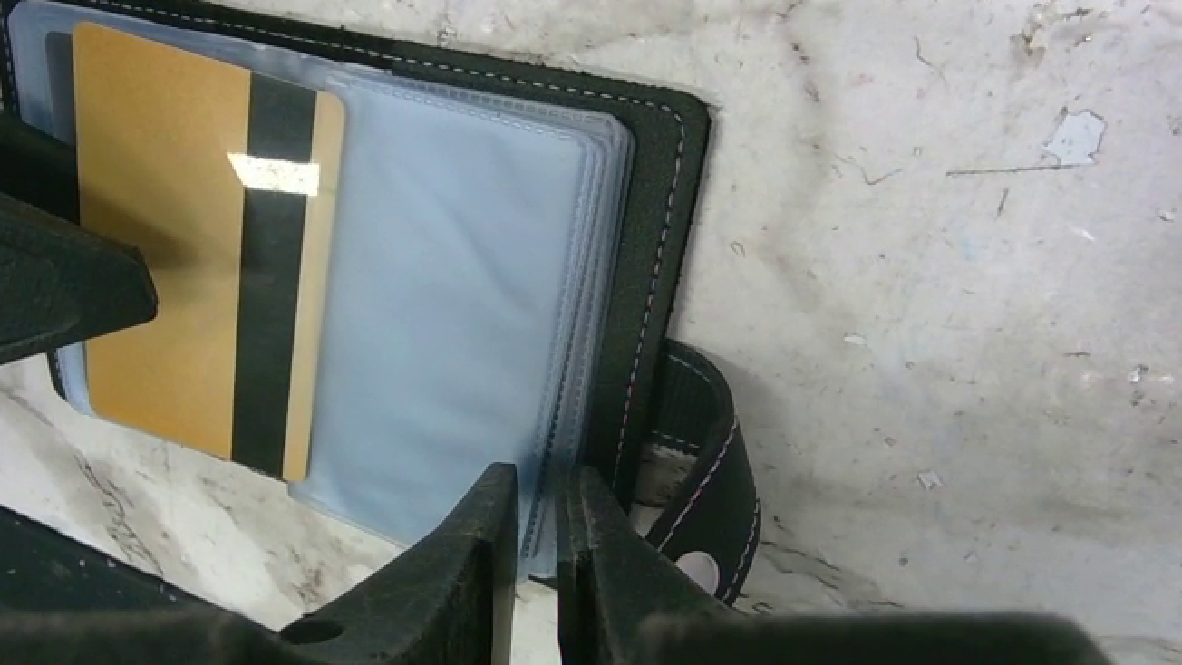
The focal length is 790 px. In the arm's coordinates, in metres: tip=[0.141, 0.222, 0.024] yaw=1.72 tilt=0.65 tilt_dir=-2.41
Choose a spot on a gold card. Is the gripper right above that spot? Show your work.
Gold card: at (211, 142)
Going straight down, the gripper lands at: (569, 451)
Offset right in the image ≈ -0.067 m
Offset up in the image ≈ 0.062 m
Image right, in the arm's axes = (cos(yaw), sin(yaw)) = (cos(1.72), sin(1.72)) = (-0.149, 0.989)
Image up, in the arm's axes = (-sin(yaw), cos(yaw)) = (-0.989, -0.149)
Move = offset right × image right + offset up × image up = -0.067 × (-0.149, 0.989) + 0.062 × (-0.989, -0.149) = (-0.051, -0.076) m
New position = tip + move = (0.141, 0.222) + (-0.051, -0.076) = (0.090, 0.146) m
Distance to move = √((-0.051)² + (-0.076)²) = 0.092 m
Lined up (within 0.02 m)? 0.092 ≥ 0.02, so no
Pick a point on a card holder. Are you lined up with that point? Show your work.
Card holder: at (620, 377)
Going straight down, the gripper lands at: (569, 451)
Offset right in the image ≈ 0.013 m
Offset up in the image ≈ 0.020 m
Image right, in the arm's axes = (cos(yaw), sin(yaw)) = (cos(1.72), sin(1.72)) = (-0.149, 0.989)
Image up, in the arm's axes = (-sin(yaw), cos(yaw)) = (-0.989, -0.149)
Move = offset right × image right + offset up × image up = 0.013 × (-0.149, 0.989) + 0.020 × (-0.989, -0.149) = (-0.022, 0.010) m
New position = tip + move = (0.141, 0.222) + (-0.022, 0.010) = (0.119, 0.232) m
Distance to move = √((-0.022)² + 0.010²) = 0.024 m
Lined up (within 0.02 m)? 0.024 ≥ 0.02, so no
